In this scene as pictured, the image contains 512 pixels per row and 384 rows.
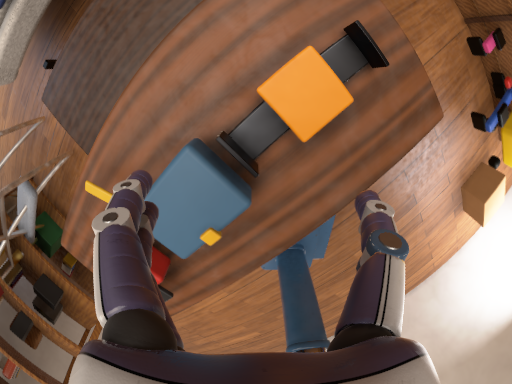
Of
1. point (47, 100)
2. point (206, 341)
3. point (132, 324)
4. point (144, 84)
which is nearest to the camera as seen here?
point (132, 324)

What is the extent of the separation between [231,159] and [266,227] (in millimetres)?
149

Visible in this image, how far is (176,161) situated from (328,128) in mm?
238

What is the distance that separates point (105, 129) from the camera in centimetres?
30.1

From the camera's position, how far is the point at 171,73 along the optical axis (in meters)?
0.268

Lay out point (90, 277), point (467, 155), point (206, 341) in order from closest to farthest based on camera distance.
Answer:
point (467, 155)
point (90, 277)
point (206, 341)

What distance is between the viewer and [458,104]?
963 millimetres

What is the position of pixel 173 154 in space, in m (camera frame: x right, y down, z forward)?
(-0.139, -0.063, 0.329)

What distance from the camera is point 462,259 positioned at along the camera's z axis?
1590 mm

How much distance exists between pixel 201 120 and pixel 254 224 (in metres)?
0.212

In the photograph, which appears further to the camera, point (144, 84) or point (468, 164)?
point (468, 164)

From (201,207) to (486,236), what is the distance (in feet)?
10.751

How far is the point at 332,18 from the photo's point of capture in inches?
8.99

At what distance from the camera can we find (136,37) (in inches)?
19.80

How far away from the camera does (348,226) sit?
1.425 meters

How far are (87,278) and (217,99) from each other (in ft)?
8.496

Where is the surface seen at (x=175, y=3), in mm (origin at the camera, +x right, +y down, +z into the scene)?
(-272, -636, 458)

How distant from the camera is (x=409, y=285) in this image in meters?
1.895

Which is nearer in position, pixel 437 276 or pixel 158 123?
pixel 158 123

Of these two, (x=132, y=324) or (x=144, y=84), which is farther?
(x=144, y=84)

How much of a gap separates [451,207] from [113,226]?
7.773 feet

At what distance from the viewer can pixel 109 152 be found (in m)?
0.321

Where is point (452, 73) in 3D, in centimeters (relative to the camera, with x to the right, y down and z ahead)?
(146.1, -88.1, 86.2)
